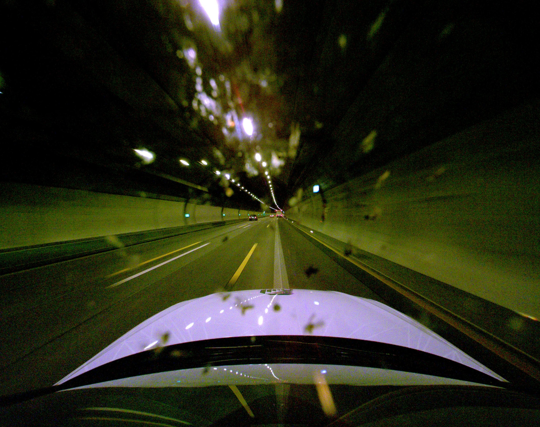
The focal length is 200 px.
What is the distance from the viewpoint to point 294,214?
152 ft

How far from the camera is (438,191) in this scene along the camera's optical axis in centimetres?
460

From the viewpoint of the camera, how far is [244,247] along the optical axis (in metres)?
9.14

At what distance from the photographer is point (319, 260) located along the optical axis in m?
6.54

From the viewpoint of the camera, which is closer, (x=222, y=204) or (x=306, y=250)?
(x=306, y=250)

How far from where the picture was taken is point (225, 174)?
29136mm

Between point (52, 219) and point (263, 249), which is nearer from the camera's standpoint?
point (263, 249)

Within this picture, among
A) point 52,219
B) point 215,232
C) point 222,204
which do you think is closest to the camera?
point 52,219

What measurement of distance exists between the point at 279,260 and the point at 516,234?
514cm

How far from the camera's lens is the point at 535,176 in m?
2.89

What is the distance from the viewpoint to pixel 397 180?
6054 millimetres

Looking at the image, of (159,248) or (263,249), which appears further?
(159,248)

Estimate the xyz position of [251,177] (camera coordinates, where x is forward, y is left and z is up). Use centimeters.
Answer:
(3675, 406, 625)

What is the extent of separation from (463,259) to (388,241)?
2.58m

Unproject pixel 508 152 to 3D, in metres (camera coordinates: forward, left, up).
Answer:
(3.18, -3.69, 0.94)

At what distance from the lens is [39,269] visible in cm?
572

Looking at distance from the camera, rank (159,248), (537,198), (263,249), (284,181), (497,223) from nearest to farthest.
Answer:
(537,198), (497,223), (263,249), (159,248), (284,181)

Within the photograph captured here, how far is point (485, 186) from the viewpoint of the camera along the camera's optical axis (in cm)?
358

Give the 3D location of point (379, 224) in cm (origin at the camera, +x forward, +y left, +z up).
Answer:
(717, -374, -41)

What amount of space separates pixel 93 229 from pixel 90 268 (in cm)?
979

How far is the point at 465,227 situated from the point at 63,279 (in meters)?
8.95

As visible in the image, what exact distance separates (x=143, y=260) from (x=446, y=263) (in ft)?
27.5

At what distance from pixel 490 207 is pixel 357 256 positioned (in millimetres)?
3722
